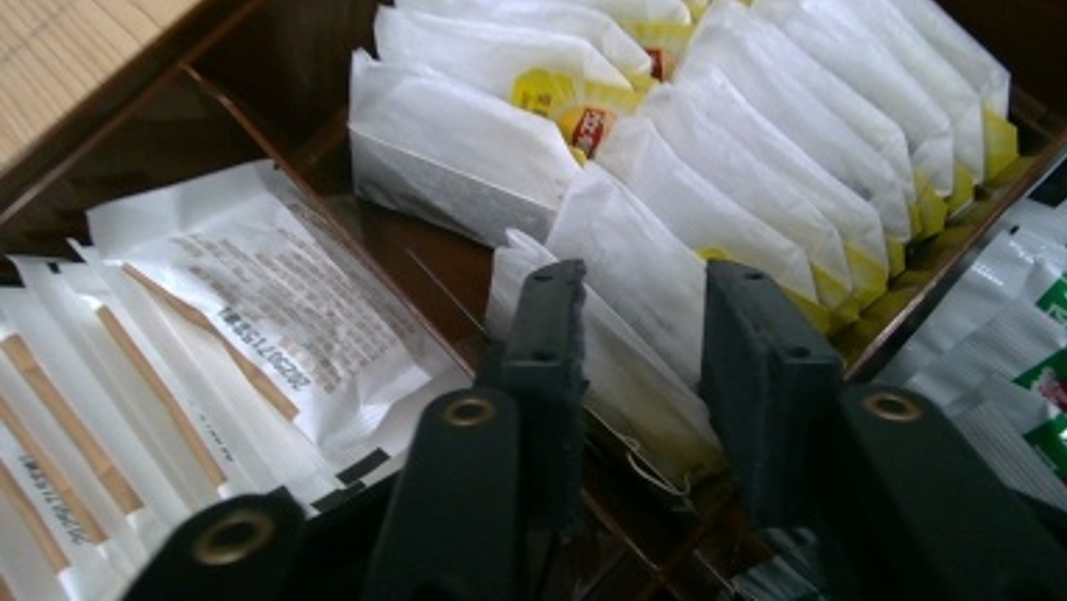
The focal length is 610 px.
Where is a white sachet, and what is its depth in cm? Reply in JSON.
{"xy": [479, 174], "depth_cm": 13.8}
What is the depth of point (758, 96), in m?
0.12
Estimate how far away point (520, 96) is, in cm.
13.1
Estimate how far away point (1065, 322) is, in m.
0.09
